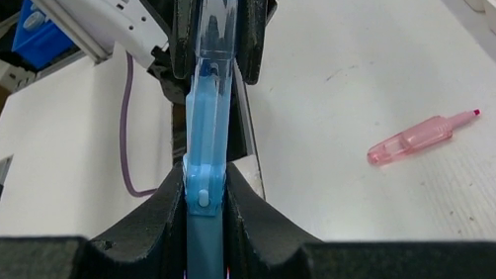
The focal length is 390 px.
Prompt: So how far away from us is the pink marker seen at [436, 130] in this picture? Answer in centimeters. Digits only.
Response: 39.3

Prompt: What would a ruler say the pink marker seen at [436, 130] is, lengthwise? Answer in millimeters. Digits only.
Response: 117

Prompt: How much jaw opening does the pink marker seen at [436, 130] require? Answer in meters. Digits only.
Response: 0.025

